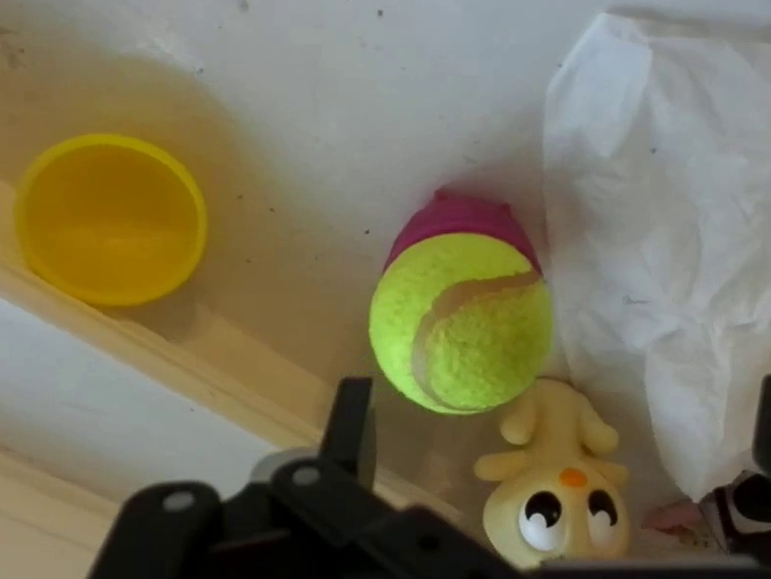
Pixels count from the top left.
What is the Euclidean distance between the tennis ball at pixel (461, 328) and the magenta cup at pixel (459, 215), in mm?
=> 51 mm
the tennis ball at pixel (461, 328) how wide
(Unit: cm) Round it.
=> 6 cm
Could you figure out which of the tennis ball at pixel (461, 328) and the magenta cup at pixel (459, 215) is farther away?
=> the magenta cup
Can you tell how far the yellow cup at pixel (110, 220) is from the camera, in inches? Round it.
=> 10 in
